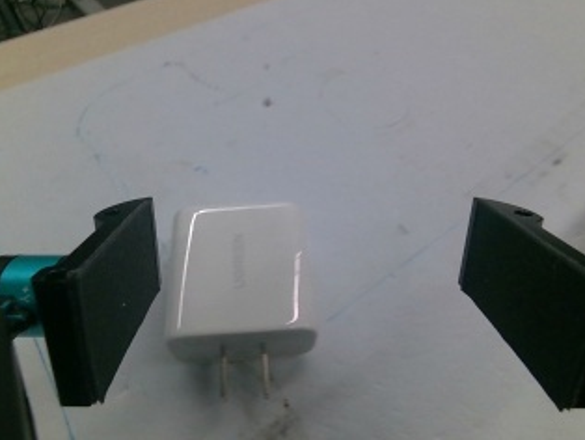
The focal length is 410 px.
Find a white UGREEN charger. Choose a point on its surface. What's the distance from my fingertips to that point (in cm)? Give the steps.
Where the fingertips would meet: at (308, 243), depth ≈ 11.4 cm
White UGREEN charger: at (239, 288), depth ≈ 12.8 cm
Forward = object depth - fingertip depth = 12.8 - 11.4 = 1.4 cm
Right of the fingertips ≈ -2.1 cm
Down from the fingertips ≈ 1.5 cm
Straight-line distance = √(forward² + right² + down²) = √(1.4² + (-2.1)² + 1.5²) = 2.9 cm
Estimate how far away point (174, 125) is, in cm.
20.9
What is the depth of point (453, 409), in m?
0.133
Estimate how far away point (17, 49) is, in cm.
26.1
